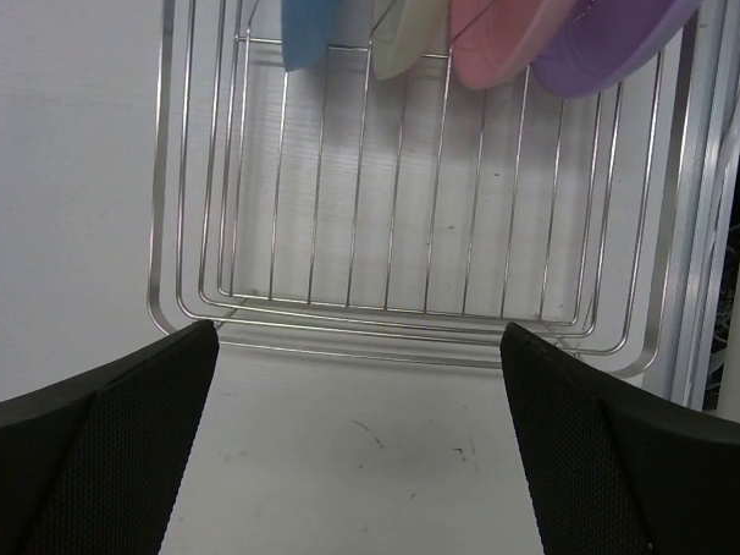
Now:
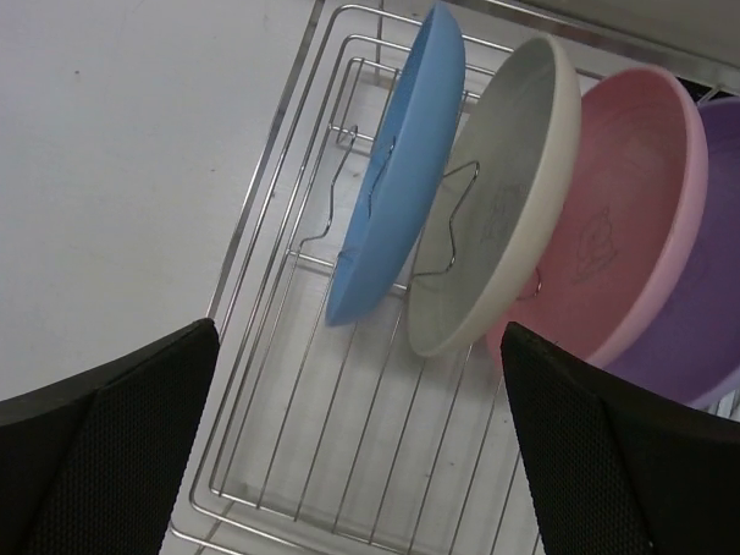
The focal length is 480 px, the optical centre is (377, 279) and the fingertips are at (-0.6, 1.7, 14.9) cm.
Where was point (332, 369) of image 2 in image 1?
[311, 160]
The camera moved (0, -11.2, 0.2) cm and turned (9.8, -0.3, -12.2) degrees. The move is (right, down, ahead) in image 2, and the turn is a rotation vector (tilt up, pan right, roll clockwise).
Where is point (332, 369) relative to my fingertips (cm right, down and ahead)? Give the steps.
Same point in image 1: (311, 160)
Lens distortion: small
Without the rotation = (311, 160) rotated by (-9.8, 0.3, 12.2) degrees = (333, 233)
Shift in y = 233 − 369 = -136 px
Pixels from centre = 233 − 279 = -46 px
Depth = (focal length × move down − pixels from centre × move ahead) ÷ shift = (480 × (-11.2) − (-46) × 0.2) ÷ (-136) = (-5376 − (-9.2)) ÷ (-136) = -5366.8 ÷ (-136) = 39.5 cm
Right of the camera = (x − centre x) × depth ÷ focal length = (332 − 377) × 39.5 ÷ 480 = -3.7 cm
Down from the camera = (y − centre y) × depth ÷ focal length = (369 − 279) × 39.5 ÷ 480 = 7.4 cm
Offset = (right, down, depth) − fingertips = (-3.7, 7.4, 39.5) − (-0.6, 1.7, 14.9) = (-3.1, 5.7, 24.6) cm
Between the fingers? no
